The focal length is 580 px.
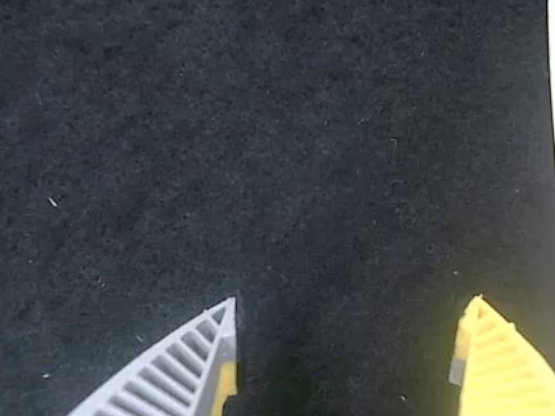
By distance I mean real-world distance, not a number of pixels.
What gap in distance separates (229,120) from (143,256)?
0.04 metres

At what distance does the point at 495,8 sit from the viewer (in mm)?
184

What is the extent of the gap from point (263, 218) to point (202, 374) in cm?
6.2

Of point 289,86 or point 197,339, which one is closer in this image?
point 197,339

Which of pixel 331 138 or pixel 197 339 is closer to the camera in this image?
pixel 197 339

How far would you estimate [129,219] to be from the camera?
15.4cm

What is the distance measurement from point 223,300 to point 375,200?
50mm

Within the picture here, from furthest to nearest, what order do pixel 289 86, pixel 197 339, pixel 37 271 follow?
pixel 289 86, pixel 37 271, pixel 197 339

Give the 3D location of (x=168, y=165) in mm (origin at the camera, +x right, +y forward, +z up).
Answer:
(-29, 159, 11)

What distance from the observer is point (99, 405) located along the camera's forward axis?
9.3cm

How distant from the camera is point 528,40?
18.2 cm

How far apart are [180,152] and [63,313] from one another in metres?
0.05

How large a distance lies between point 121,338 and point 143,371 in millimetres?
46

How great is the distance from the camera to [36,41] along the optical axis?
0.537ft

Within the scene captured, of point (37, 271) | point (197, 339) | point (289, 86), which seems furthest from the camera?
point (289, 86)

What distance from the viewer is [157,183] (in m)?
0.16

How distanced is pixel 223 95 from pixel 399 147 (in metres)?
0.05

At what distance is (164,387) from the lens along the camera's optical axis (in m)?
0.10

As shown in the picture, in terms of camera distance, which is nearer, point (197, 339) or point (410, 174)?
point (197, 339)

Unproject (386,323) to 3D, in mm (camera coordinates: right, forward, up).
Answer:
(29, 155, -31)

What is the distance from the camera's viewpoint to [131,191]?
15.6cm

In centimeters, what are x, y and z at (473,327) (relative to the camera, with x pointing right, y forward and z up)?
(4.1, 12.1, -2.5)

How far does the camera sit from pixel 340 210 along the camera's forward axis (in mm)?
161
